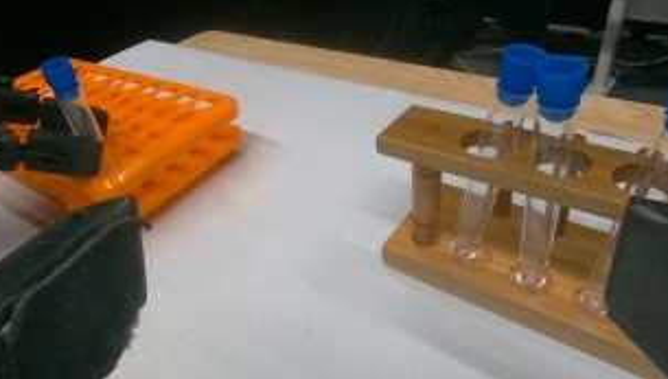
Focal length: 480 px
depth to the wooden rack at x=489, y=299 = 23.4 centimetres.
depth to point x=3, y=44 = 103.5 centimetres.
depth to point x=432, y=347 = 22.6 centimetres.
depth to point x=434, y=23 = 176.2 centimetres.
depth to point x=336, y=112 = 41.5 centimetres.
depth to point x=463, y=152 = 20.0 centimetres.
